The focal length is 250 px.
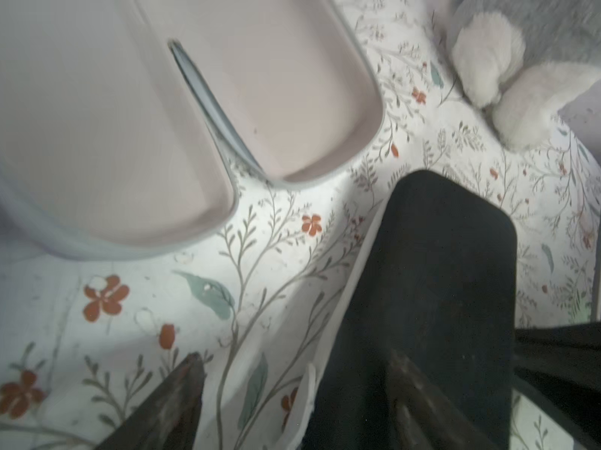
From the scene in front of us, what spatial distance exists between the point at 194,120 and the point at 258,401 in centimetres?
12.8

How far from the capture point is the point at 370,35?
23.4 cm

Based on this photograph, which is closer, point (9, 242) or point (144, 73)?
point (9, 242)

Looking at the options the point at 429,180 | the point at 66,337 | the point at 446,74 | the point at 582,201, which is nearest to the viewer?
the point at 66,337

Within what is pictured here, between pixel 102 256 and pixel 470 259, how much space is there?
170mm

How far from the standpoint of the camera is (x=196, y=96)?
0.133 m

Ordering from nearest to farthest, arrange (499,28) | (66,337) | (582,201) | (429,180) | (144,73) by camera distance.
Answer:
(66,337) < (144,73) < (429,180) < (499,28) < (582,201)

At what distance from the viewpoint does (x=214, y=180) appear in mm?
124

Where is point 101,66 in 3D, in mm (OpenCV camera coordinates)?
(-94, -71, 119)

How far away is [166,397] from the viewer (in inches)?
2.69

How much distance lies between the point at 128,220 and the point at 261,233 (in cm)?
5.8

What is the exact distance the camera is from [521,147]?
0.273m

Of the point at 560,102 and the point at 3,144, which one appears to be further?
the point at 560,102

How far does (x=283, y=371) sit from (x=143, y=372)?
0.057 m

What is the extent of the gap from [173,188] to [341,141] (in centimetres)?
9.9

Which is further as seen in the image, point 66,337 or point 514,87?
point 514,87

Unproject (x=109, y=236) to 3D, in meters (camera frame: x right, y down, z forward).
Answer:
(-0.079, 0.004, 0.105)

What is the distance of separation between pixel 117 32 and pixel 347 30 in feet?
0.399

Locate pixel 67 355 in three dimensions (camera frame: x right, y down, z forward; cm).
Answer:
(-8.4, 4.4, 9.1)

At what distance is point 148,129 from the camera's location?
4.71 inches

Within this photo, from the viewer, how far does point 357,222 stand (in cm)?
16.1

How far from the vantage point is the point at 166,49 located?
132mm

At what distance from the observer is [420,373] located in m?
0.078
